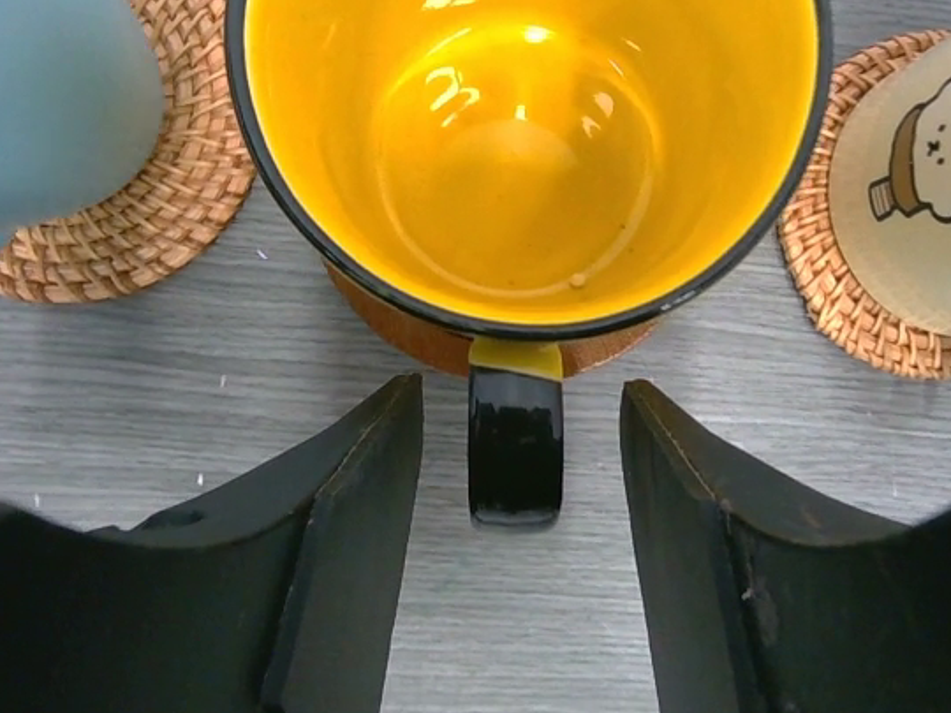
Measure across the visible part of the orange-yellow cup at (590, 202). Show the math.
True size ≈ 7.1 cm
Edge pixels: (277, 202), (786, 202)
Apparent size = 786 - 277 = 509 px
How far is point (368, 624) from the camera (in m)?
0.10
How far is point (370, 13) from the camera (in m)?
0.13
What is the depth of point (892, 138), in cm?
15.9
